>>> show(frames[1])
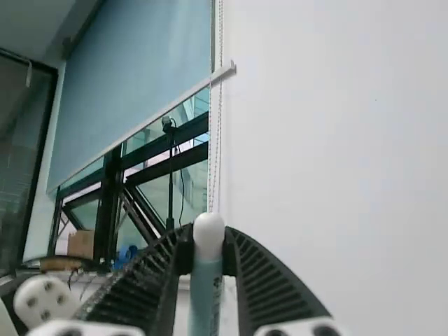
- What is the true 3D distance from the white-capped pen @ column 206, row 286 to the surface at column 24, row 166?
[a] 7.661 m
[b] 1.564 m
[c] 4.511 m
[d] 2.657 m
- [d] 2.657 m
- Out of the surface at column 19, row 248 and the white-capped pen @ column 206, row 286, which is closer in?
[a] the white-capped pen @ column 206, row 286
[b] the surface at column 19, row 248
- [a] the white-capped pen @ column 206, row 286
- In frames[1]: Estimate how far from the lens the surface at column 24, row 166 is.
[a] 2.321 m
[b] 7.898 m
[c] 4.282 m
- [a] 2.321 m
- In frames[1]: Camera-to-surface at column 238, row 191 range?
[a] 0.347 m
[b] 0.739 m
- [b] 0.739 m
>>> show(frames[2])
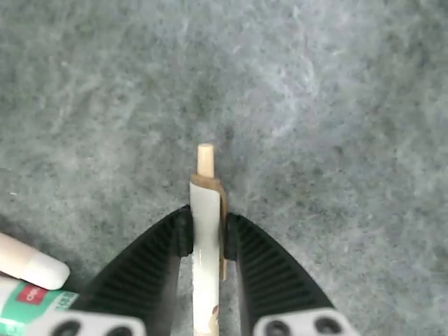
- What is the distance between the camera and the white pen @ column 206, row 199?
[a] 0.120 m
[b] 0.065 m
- [a] 0.120 m
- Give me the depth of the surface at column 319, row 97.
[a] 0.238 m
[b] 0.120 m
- [b] 0.120 m
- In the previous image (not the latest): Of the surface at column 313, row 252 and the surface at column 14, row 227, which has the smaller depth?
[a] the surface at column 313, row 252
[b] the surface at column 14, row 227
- [a] the surface at column 313, row 252
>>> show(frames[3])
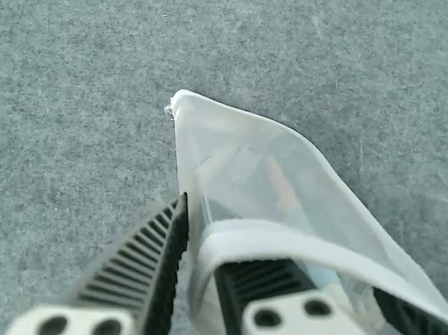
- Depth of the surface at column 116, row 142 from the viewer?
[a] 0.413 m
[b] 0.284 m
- [b] 0.284 m
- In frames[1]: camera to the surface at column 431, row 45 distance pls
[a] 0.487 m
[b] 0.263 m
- [a] 0.487 m
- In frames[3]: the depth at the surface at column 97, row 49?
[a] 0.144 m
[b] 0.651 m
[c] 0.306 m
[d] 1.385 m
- [c] 0.306 m
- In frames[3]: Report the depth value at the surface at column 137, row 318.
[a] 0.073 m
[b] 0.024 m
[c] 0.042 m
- [a] 0.073 m
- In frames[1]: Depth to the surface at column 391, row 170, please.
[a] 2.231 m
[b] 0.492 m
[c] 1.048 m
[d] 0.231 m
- [b] 0.492 m
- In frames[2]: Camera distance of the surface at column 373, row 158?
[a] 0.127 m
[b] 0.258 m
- [a] 0.127 m
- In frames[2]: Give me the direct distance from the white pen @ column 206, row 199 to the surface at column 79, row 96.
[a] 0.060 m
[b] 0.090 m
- [a] 0.060 m
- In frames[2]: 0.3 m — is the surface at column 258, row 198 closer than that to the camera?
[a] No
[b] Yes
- [b] Yes
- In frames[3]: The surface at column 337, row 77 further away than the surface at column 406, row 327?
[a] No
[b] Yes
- [b] Yes
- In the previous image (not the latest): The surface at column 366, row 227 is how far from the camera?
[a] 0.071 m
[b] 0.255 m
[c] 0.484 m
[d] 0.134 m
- [d] 0.134 m
